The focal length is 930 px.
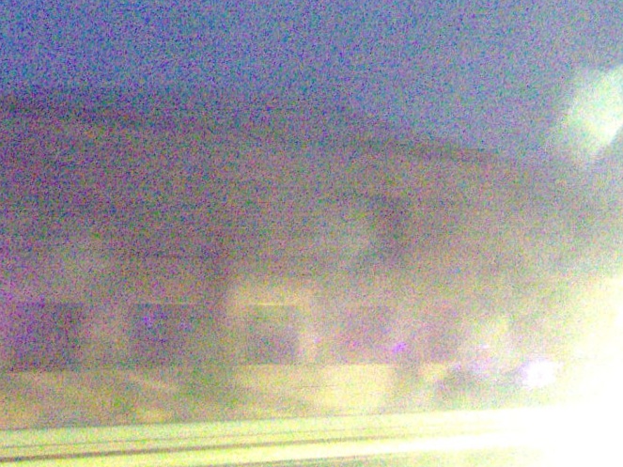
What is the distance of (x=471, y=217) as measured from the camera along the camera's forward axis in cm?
4674

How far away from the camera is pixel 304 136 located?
4327 cm

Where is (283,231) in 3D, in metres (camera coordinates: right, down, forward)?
(-1.25, -0.07, 40.71)

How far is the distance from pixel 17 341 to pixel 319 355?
1375 centimetres

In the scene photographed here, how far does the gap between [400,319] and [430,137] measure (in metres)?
8.69

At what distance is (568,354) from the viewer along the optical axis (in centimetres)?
4524

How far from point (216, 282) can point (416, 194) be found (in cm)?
1132

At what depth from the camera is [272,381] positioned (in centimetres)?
4023

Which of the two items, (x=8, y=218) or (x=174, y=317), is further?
(x=174, y=317)

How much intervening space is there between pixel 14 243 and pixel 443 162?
21182 mm

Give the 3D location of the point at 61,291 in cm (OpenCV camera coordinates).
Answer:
(-971, 214, 3520)

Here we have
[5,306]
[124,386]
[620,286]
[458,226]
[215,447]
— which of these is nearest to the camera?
[215,447]

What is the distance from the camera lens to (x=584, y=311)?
50.1 metres

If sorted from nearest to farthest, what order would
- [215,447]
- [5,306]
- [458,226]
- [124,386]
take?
[215,447] < [5,306] < [124,386] < [458,226]

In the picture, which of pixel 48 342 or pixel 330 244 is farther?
pixel 330 244

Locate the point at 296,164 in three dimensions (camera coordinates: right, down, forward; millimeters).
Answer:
(-691, -2835, 41101)

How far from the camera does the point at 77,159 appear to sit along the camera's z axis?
35762mm

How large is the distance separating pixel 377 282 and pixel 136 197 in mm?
12440

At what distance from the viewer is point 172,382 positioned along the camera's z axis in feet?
124

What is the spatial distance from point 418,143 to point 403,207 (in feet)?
12.2

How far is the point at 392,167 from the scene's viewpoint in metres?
44.1

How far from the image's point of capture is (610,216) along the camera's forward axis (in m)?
66.0
